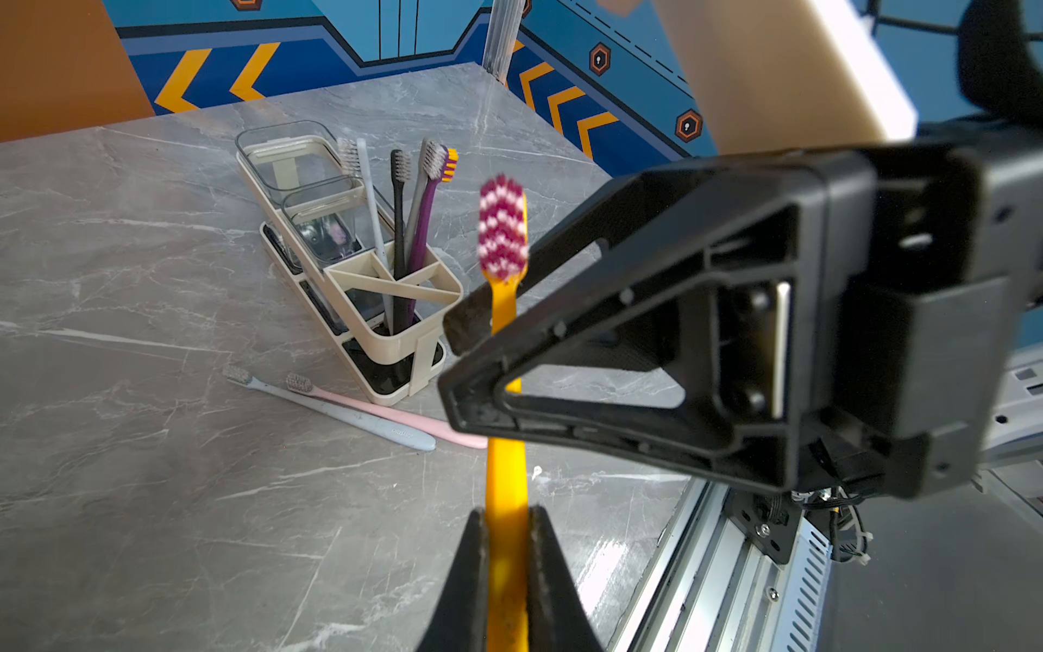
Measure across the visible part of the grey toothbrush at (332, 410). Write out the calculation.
Real span ≈ 18.4 cm
Edges: (222, 372), (435, 446)
Apparent span = √((435 - 222)² + (446 - 372)²) = 225 px
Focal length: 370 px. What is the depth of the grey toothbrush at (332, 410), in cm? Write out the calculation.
Depth = focal length · real span / apparent span = 370 · 18.4 / 225 = 30.3 cm
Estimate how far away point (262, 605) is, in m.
0.24
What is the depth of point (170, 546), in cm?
24.8
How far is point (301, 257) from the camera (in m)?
0.28
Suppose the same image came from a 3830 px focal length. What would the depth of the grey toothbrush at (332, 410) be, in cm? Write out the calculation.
Depth = focal length · real span / apparent span = 3830 · 18.4 / 225 = 313.2 cm
